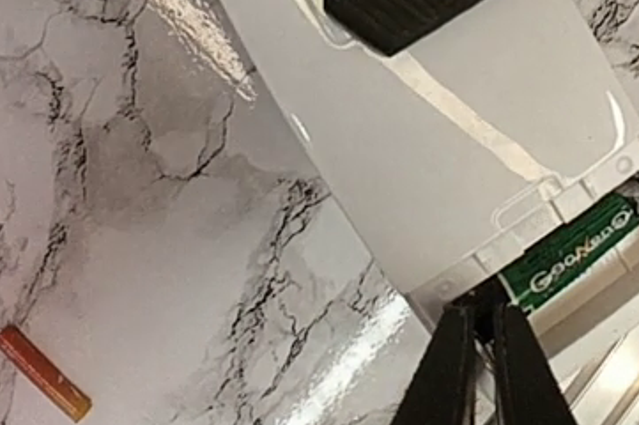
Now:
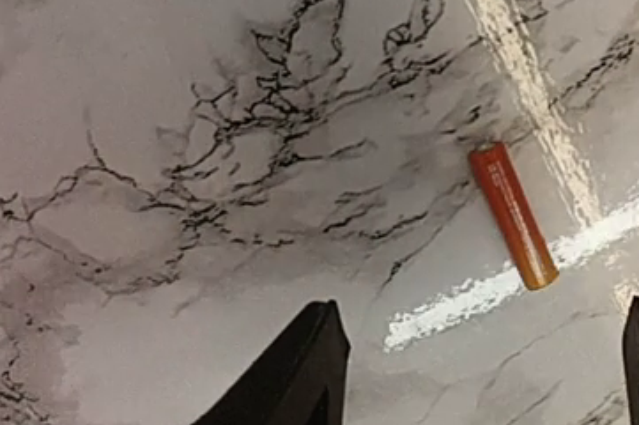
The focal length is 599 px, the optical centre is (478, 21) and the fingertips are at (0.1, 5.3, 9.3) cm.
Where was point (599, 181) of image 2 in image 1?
[92, 334]
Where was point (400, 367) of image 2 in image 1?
out of view
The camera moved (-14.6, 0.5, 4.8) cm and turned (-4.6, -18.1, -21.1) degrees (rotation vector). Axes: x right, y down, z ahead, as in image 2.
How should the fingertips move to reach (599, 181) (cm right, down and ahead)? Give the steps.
Match in image 1: (92, 334)
Lens distortion: too large to triangulate
Depth ~ 16.4 cm
Right of the camera ~ 3.4 cm
Down from the camera ~ 4.6 cm
Offset = (right, down, depth) - fingertips = (3.4, 4.6, 16.4) - (0.1, 5.3, 9.3) = (3.3, -0.7, 7.1) cm
Between the fingers? no
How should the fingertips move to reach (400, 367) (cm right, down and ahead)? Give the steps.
Match in image 1: out of view, so can't triangulate
Depth ~ 15.9 cm
Right of the camera ~ -2.3 cm
Down from the camera ~ 10.4 cm
Offset = (right, down, depth) - fingertips = (-2.3, 10.4, 15.9) - (0.1, 5.3, 9.3) = (-2.4, 5.1, 6.6) cm
Between the fingers? no
